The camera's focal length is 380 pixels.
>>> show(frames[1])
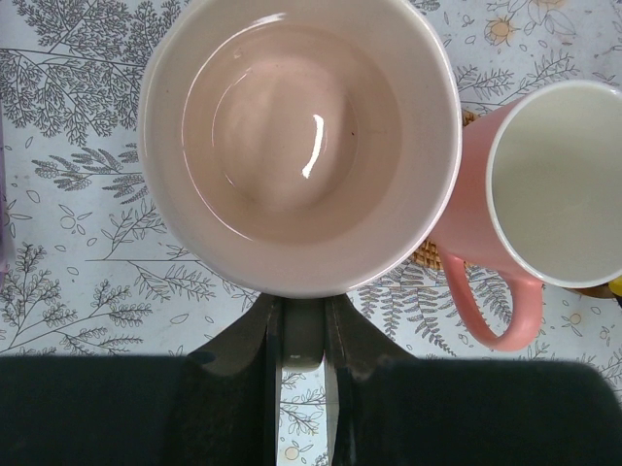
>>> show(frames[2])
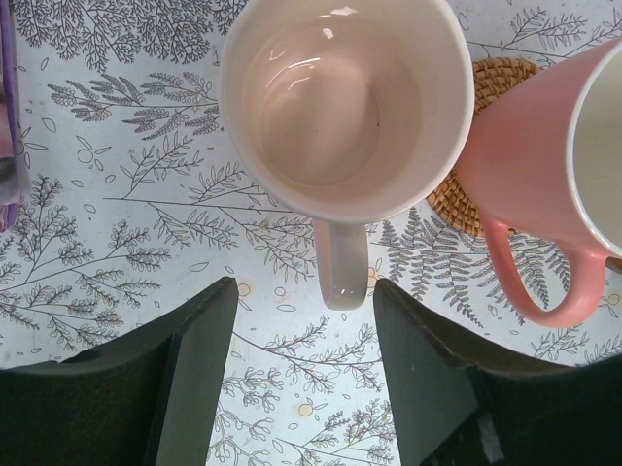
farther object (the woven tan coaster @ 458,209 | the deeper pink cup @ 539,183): the woven tan coaster
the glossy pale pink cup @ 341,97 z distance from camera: 207 mm
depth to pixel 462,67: 128 mm
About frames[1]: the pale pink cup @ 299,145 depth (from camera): 133 mm
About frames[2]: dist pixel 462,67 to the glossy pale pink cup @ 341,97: 89 mm
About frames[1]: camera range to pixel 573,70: 266 mm
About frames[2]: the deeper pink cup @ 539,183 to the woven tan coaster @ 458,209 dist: 92 mm
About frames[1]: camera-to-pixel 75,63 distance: 222 mm
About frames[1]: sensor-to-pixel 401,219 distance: 114 mm
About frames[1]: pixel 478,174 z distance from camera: 146 mm
